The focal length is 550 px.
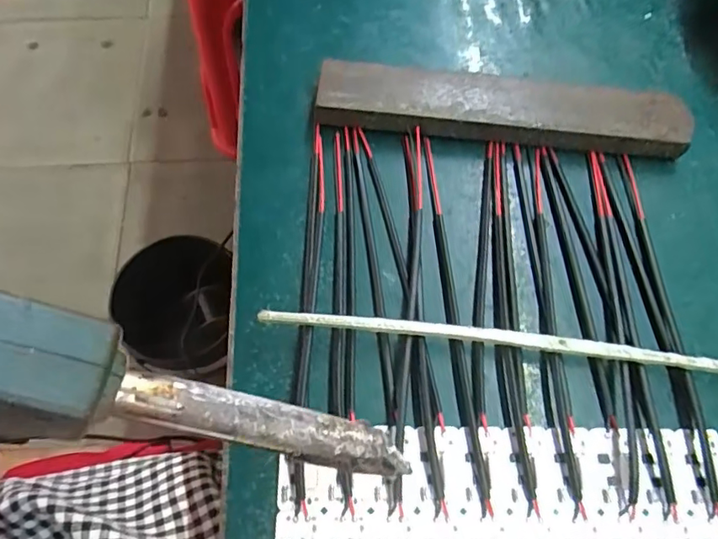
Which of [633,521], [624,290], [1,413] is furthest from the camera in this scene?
[624,290]

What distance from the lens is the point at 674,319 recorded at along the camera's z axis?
0.273 meters

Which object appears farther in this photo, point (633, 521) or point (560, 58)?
point (560, 58)

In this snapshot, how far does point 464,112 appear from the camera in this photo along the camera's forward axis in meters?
0.295

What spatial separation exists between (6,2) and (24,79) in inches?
6.08

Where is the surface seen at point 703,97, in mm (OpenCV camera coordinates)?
(200, -100, 322)

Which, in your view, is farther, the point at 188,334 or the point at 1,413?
the point at 188,334

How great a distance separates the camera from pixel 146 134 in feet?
3.696

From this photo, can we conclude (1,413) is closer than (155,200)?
Yes

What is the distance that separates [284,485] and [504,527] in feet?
0.313

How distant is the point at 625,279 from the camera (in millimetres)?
282

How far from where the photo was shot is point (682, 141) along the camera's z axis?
0.958 ft

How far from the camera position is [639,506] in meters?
0.241

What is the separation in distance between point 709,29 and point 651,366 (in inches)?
9.04

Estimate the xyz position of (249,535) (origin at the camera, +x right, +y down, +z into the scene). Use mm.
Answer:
(-46, 112, 235)

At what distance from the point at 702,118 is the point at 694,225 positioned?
68mm

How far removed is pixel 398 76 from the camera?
30.5cm

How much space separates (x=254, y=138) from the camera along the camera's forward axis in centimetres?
30.9

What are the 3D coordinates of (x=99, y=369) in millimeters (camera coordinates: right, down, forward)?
(-64, 25, 138)

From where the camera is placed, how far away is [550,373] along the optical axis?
25.9 cm

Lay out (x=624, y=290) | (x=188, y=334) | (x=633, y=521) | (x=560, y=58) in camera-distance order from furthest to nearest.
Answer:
(x=188, y=334)
(x=560, y=58)
(x=624, y=290)
(x=633, y=521)

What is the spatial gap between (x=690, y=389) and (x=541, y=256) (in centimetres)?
9.1

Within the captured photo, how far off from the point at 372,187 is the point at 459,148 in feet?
0.181
